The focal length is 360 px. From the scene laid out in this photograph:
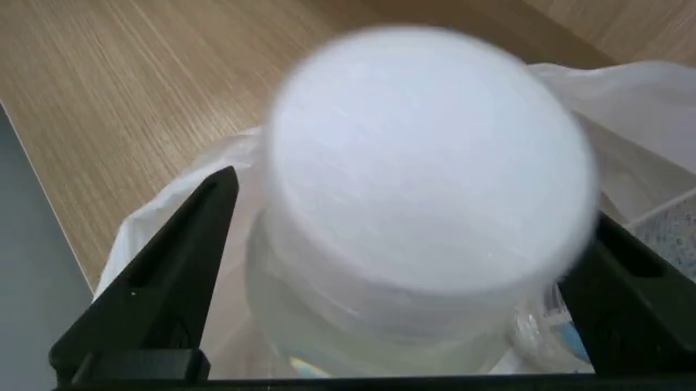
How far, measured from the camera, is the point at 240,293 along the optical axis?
0.215 metres

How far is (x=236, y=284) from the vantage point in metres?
0.215

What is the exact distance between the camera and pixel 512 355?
0.216m

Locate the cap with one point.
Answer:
[429, 163]

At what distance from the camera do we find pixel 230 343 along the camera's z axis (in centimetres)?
20.4

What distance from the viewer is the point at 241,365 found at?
0.661 ft

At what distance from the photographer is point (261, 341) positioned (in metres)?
0.209

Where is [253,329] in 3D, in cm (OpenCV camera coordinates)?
(-5.5, 8.1, 21.1)

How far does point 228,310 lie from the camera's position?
0.685ft

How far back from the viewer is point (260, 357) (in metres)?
0.205

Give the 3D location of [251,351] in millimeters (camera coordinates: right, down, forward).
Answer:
(-55, 92, 206)
